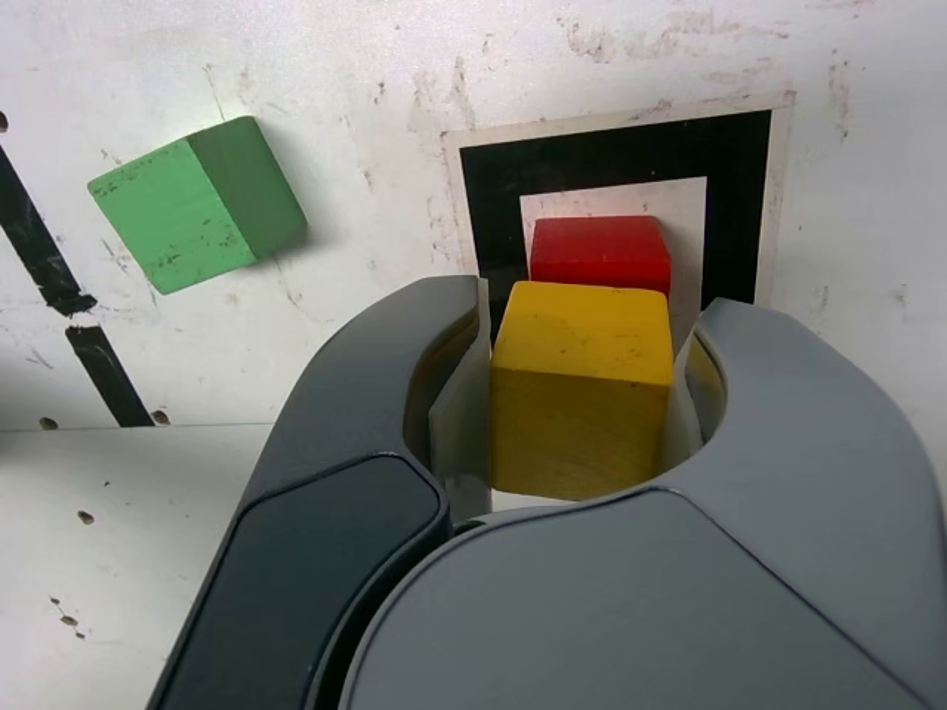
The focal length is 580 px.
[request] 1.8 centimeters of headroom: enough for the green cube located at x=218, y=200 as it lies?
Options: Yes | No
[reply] No
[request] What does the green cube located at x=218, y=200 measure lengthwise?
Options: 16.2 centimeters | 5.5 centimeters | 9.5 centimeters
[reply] 5.5 centimeters
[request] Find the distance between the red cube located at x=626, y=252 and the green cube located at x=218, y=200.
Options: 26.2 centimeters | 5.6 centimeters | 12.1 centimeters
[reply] 12.1 centimeters
